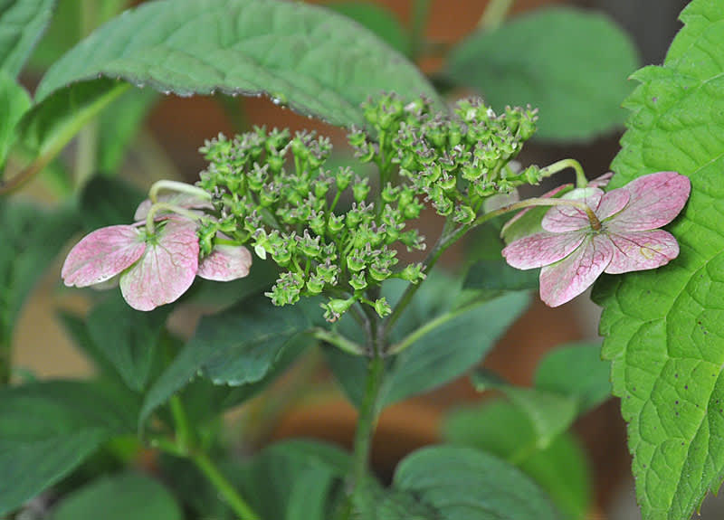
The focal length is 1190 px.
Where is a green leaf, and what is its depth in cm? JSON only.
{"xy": [432, 339], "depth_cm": 24.7}
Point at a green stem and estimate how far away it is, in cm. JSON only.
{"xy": [541, 203], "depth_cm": 16.7}
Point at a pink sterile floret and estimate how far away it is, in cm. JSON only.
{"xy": [604, 244], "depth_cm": 16.6}
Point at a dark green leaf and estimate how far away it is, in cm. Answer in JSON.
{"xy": [553, 69], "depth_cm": 30.6}
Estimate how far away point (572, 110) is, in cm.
29.5
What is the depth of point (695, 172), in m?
0.165
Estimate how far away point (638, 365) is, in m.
0.165
